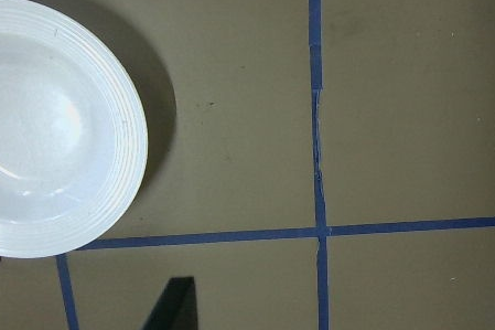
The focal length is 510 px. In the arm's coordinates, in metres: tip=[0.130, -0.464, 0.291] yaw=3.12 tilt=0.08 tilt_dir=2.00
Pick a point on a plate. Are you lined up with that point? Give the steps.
Plate: pixel (52, 128)
Spot straight below the gripper: (312, 104)
Error right in the picture ≈ -0.225 m
Error up in the picture ≈ -0.014 m
Picture right, in the arm's axes = (cos(yaw), sin(yaw)) = (cos(3.12), sin(3.12)) = (-1.000, 0.022)
Picture up, in the arm's axes = (-sin(yaw), cos(yaw)) = (-0.022, -1.000)
Move = error right × picture right + error up × picture up = -0.225 × (-1.000, 0.022) + (-0.014) × (-0.022, -1.000) = (0.225, 0.009) m
Target = tip + move = (0.130, -0.464) + (0.225, 0.009) = (0.355, -0.455) m
Length of the move = √(0.225² + 0.009²) = 0.225 m
Lined up (within 0.02 m)? 0.225 ≥ 0.02, so no
